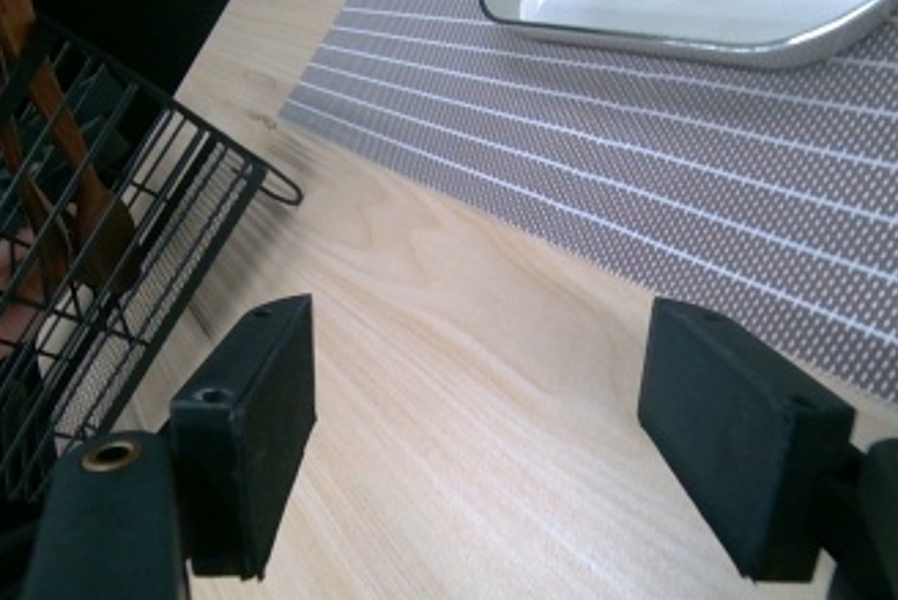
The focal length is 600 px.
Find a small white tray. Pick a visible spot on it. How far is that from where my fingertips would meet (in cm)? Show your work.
Where the fingertips would meet: at (468, 327), depth ≈ 11.2 cm
Small white tray: at (754, 15), depth ≈ 17.4 cm
Forward = object depth - fingertip depth = 17.4 - 11.2 = 6.2 cm
Right of the fingertips ≈ 8.9 cm
Down from the fingertips ≈ -8.8 cm
Total distance = √(forward² + right² + down²) = √(6.2² + 8.9² + (-8.8)²) = 14.0 cm
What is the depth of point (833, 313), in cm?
13.6
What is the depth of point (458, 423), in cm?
19.5
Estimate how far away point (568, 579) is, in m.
0.155
